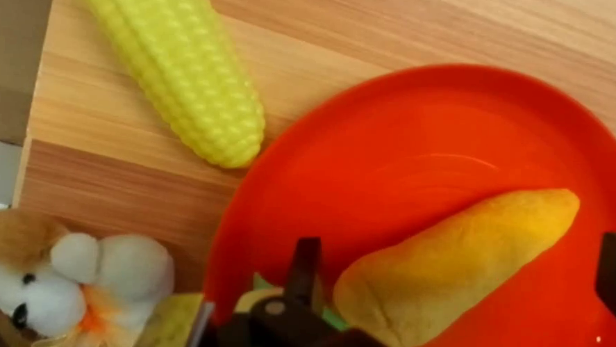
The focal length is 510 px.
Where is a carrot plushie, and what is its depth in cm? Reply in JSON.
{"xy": [452, 269], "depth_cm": 19.1}
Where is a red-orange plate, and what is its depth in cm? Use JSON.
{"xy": [418, 119], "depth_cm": 20.3}
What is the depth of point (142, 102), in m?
0.188
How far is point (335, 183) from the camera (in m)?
0.202
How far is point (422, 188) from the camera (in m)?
0.209
